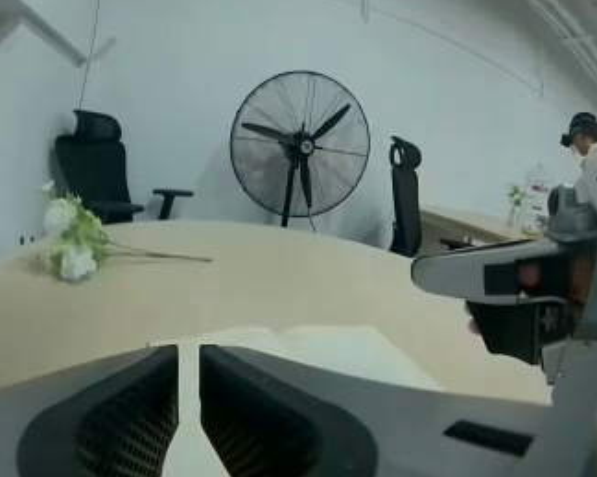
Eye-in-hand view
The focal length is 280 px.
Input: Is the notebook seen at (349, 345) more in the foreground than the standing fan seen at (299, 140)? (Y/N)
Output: Y
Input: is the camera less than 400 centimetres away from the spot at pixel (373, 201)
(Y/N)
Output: Y
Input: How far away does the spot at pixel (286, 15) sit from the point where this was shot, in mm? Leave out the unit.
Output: 1564
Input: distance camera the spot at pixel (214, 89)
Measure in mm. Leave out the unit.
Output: 1518
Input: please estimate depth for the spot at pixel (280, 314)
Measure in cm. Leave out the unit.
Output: 40.3
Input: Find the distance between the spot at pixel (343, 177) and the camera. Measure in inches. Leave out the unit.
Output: 65.4
